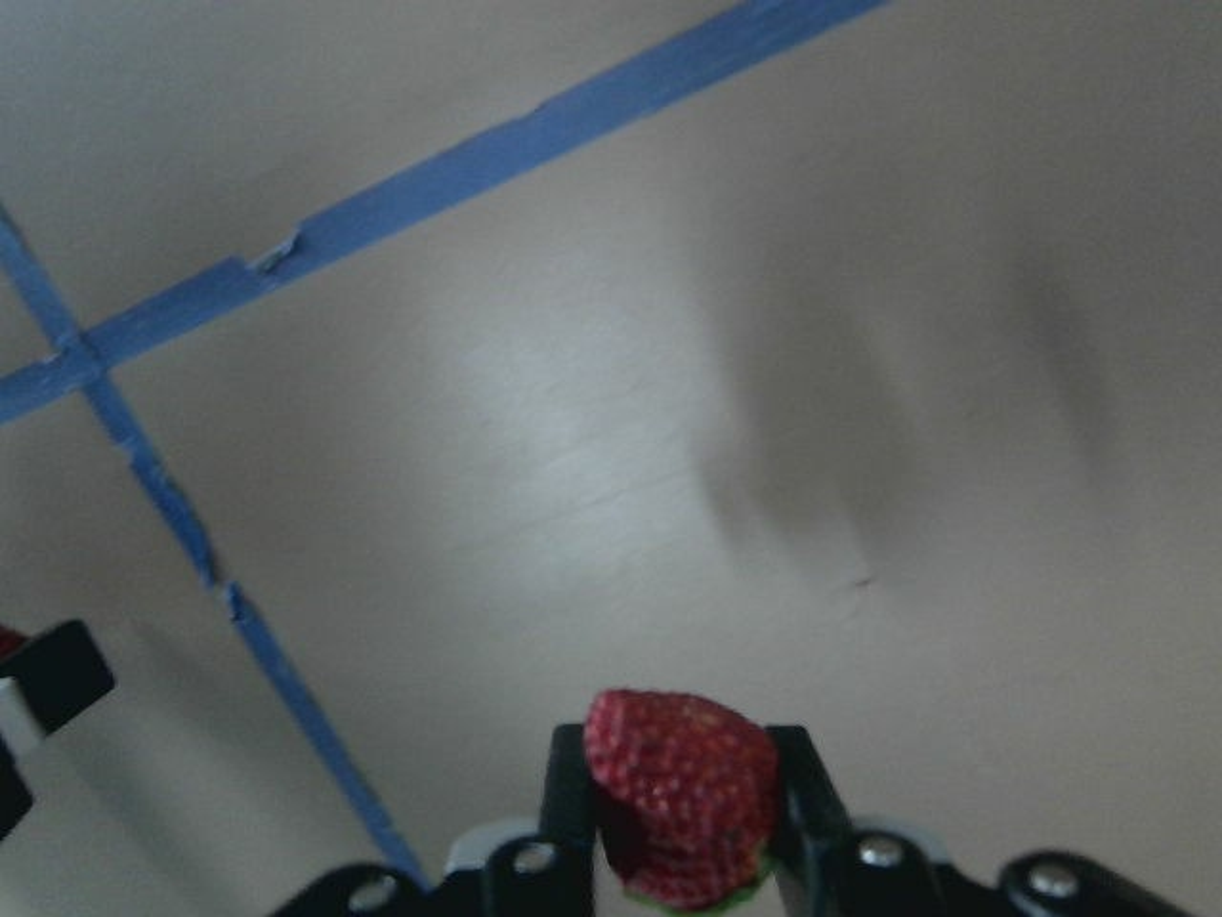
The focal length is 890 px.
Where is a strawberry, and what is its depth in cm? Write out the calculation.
Position in the image: (680, 768)
Edges: (598, 800), (776, 800)
Size in the image = 776 - 598 = 178 px
True size ≈ 2.7 cm
Depth = focal length × true size / size in the image = 890 × 2.7 / 178 = 13.5 cm
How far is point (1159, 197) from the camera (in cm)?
14.8
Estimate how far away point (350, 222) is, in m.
0.181
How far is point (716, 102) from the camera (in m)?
0.157
